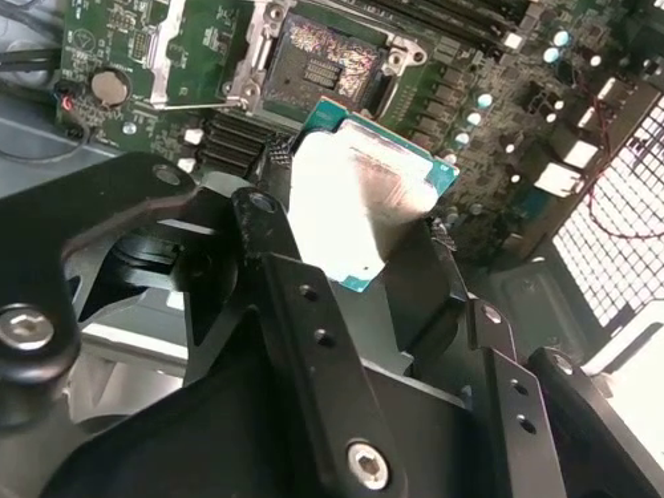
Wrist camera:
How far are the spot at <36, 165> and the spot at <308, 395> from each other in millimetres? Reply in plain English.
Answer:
283mm or so.
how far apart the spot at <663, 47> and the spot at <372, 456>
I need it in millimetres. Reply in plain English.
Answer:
Best guess: 295mm.
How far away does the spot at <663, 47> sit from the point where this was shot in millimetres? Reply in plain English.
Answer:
That's 271mm.
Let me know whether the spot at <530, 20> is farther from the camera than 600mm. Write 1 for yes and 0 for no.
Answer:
0
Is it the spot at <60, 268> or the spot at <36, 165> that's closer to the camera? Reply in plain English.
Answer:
That would be the spot at <60, 268>.
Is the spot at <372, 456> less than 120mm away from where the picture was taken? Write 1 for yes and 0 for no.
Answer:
1
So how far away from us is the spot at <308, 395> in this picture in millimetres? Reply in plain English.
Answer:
About 67mm.
